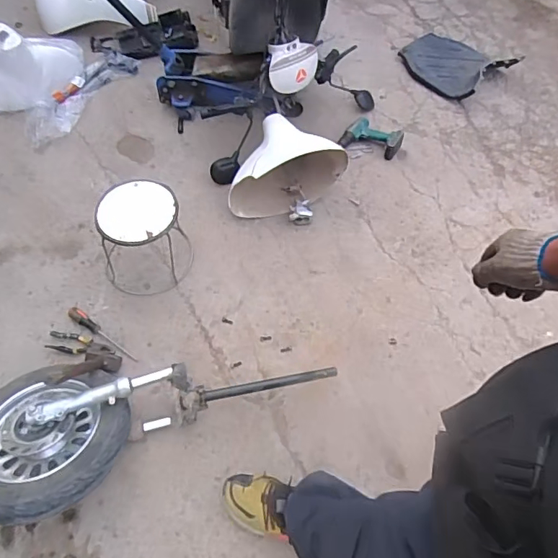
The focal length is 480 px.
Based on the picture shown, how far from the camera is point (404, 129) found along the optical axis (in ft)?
5.789

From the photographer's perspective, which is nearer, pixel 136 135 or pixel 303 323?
pixel 303 323

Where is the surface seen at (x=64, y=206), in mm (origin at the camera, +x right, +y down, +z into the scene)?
(-729, -247, 1615)

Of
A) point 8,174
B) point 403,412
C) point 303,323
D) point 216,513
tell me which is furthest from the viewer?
point 8,174

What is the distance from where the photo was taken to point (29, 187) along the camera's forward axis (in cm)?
166.8

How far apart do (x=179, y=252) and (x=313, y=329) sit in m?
0.476

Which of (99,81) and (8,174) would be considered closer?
(8,174)

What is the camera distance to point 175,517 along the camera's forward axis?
1148mm

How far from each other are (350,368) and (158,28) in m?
1.730

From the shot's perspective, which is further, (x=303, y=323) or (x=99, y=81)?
(x=99, y=81)

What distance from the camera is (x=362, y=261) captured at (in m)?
1.477

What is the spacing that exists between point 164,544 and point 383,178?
1.225 metres

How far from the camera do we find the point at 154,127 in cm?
181.2

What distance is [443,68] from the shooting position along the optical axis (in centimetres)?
194.5

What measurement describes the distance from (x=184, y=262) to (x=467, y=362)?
0.847 meters

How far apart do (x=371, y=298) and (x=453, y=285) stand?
0.253 meters

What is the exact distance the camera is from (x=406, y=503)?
0.593m

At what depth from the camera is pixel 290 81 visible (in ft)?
5.084

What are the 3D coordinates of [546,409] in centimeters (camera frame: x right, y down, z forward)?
(17.5, 8.5, 33.1)

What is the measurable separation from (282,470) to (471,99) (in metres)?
1.557

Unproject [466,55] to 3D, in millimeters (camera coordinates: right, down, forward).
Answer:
(796, -945, 1984)

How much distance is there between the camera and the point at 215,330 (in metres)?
1.367

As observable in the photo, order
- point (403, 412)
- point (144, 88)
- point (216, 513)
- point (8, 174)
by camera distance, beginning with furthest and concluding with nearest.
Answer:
1. point (144, 88)
2. point (8, 174)
3. point (403, 412)
4. point (216, 513)
